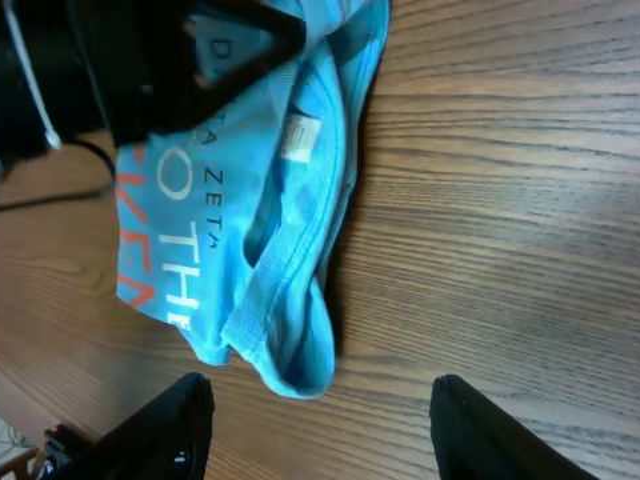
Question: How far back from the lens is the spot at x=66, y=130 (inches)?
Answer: 6.5 inches

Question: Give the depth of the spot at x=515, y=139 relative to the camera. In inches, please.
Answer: 8.6 inches

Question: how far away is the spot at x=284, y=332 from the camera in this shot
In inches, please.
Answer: 10.5 inches

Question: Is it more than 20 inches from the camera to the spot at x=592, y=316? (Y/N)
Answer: N

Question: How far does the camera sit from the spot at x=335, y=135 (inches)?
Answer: 9.7 inches

